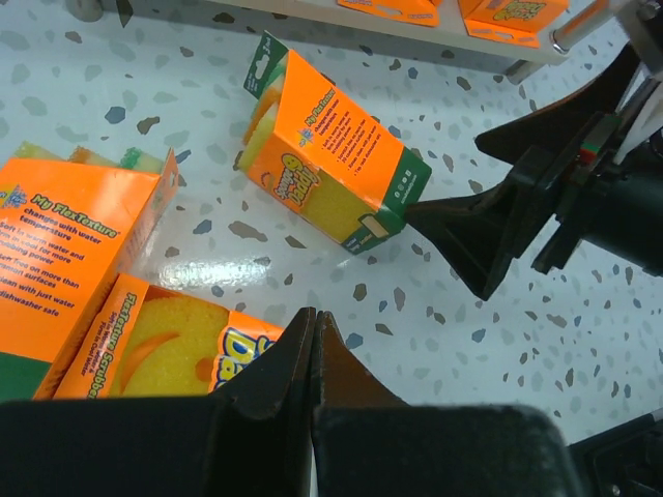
the orange pack at 77,222 ↔ the shelved sponge pack at 323,157 distance (mm): 149
the shelved sponge pack at 323,157/the orange pack at 77,222 closer to camera: orange pack
real length of the shelved sponge pack at 323,157 (mm): 133
